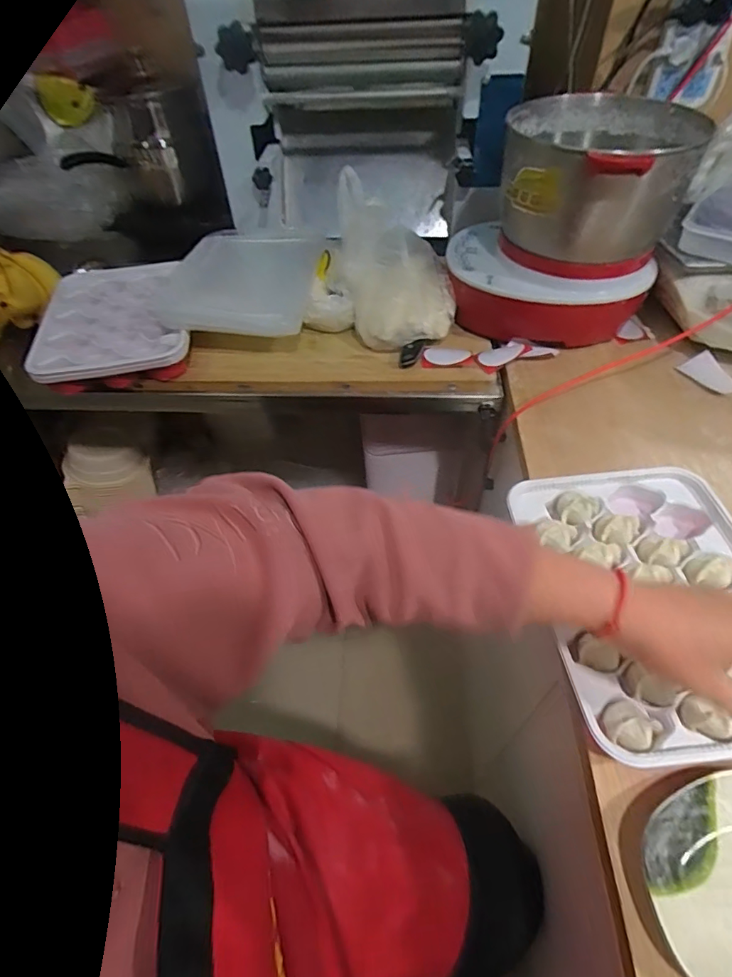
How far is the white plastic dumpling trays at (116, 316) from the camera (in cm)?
78.6
